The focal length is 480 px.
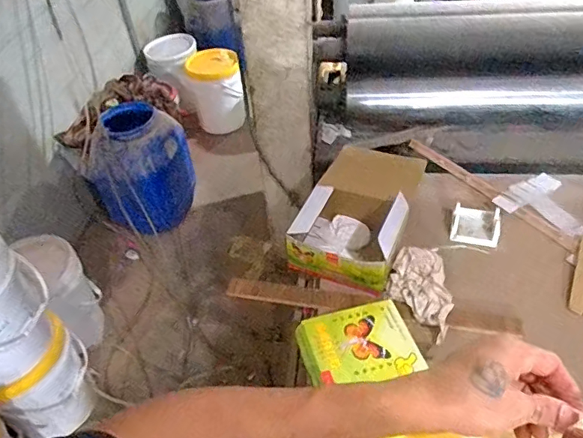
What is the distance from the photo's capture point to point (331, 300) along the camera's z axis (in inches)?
44.26

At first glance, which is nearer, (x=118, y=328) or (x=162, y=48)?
(x=118, y=328)

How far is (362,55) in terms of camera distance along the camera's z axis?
1553 mm

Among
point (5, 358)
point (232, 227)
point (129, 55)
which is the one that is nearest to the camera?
point (5, 358)

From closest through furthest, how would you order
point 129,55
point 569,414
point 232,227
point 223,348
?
point 569,414 < point 223,348 < point 232,227 < point 129,55

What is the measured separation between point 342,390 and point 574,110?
1.60m

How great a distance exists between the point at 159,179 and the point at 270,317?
0.80 metres

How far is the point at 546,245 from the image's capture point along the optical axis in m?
1.16

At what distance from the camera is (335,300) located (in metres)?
1.12

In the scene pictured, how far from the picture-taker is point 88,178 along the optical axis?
2088 mm

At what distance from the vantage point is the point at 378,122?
66.24 inches

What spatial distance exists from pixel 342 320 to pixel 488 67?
3.735ft

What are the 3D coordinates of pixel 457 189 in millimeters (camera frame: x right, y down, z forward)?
(441, -79, 1279)

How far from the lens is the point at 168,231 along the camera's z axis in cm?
229.2

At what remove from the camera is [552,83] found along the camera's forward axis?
1.60 m

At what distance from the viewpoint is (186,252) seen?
2.21m

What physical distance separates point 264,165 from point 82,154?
924 millimetres

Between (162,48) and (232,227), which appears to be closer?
(232,227)

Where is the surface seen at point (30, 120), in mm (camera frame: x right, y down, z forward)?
(-1074, -405, 1978)

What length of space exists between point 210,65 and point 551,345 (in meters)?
2.26

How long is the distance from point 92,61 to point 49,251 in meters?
0.94

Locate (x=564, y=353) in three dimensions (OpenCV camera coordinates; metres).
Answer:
(0.539, 0.265, 0.948)
